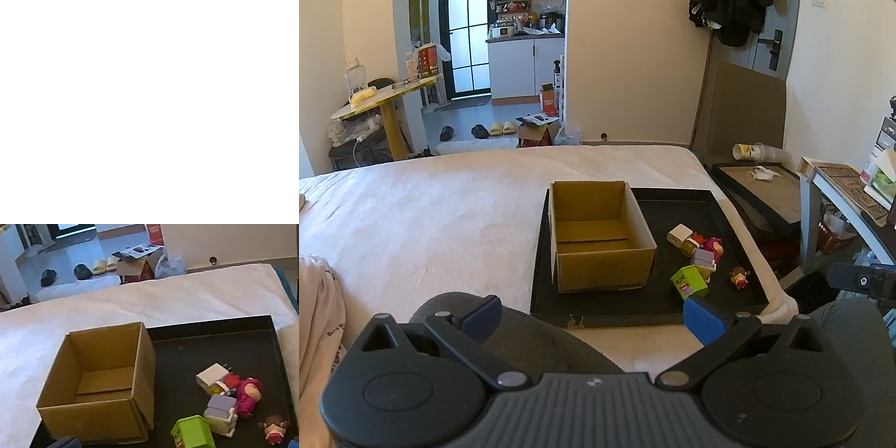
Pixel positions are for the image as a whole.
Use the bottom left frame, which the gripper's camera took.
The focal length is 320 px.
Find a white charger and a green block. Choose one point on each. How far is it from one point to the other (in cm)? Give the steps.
White charger: pixel (212, 375), depth: about 53.5 cm
Green block: pixel (194, 439), depth: about 40.9 cm
Difference across the image: about 8.7 cm
Depth difference = 53.5 - 40.9 = 12.6 cm
Distance = sqrt(difference across the image^2 + depth difference^2) = sqrt(8.7^2 + 12.6^2) = 15.3 cm
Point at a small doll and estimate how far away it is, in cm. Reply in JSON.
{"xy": [274, 429], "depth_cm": 42.4}
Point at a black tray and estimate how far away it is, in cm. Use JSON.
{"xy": [260, 328], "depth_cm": 62.9}
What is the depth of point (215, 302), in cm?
74.9
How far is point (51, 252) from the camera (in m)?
2.948
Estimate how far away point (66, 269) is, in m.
2.434
